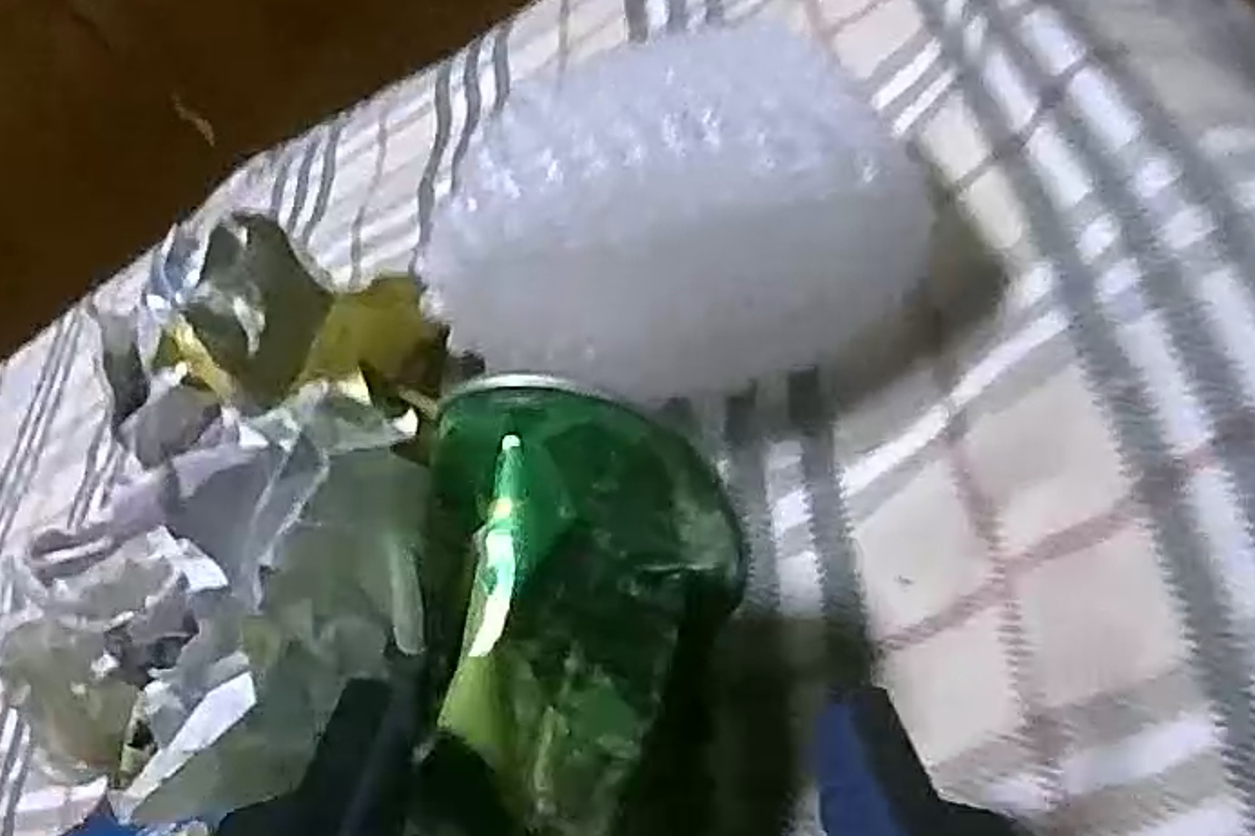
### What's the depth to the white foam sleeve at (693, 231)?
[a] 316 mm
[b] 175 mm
b

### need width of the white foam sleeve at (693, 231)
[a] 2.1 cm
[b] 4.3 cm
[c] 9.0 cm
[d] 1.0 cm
c

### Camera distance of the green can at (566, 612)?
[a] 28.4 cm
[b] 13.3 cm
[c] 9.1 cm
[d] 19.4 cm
b

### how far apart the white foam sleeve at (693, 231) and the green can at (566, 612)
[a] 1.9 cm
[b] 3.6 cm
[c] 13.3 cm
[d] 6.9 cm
d

